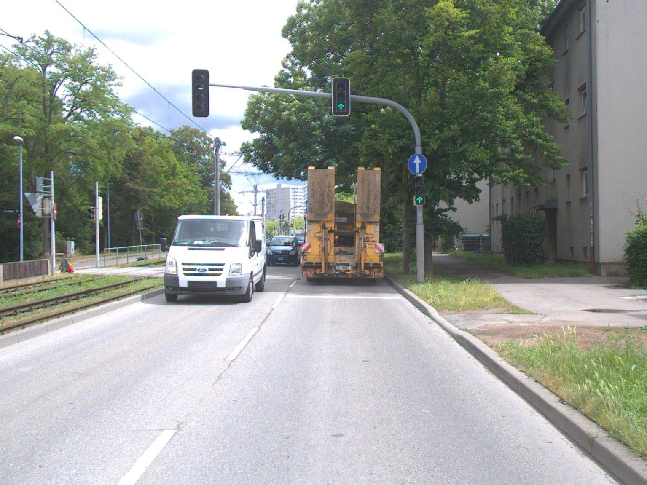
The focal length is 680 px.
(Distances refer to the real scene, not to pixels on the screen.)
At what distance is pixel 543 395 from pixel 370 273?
47.0 feet

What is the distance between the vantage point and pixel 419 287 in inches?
695

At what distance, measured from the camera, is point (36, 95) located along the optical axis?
147 ft

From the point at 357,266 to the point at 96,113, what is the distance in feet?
122

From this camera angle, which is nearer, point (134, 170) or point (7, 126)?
point (7, 126)

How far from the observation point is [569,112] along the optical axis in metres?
26.0

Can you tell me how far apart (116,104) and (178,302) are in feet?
120

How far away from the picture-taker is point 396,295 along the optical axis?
17.8 meters

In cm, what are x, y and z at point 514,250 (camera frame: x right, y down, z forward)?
(722, 29, 2550)

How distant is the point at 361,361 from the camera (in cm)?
844

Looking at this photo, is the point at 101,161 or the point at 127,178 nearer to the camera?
the point at 101,161

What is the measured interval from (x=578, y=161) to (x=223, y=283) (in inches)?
589

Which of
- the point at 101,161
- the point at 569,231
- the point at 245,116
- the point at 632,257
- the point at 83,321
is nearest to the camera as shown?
the point at 83,321

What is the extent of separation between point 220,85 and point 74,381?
46.4 ft

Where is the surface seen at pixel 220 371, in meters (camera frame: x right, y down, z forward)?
(-1.17, 1.40, 7.83)

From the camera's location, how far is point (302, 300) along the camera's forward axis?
16.4 meters

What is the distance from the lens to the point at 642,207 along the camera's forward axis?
19824 mm

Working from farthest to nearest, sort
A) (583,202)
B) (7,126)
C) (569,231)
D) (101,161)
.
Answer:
(101,161)
(7,126)
(569,231)
(583,202)

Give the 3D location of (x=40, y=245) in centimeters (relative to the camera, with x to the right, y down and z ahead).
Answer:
(-2162, 21, 5303)

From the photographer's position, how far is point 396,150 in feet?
68.7

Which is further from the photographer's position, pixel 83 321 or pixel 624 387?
pixel 83 321

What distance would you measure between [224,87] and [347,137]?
29.7 feet

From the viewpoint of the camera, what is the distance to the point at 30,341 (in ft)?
32.6
